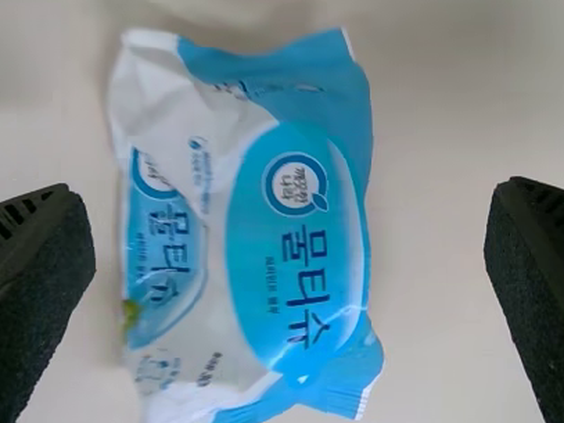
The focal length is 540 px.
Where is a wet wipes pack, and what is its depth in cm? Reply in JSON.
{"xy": [241, 151], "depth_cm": 15.1}
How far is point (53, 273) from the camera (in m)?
0.098
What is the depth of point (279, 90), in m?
0.165
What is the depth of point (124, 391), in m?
0.191
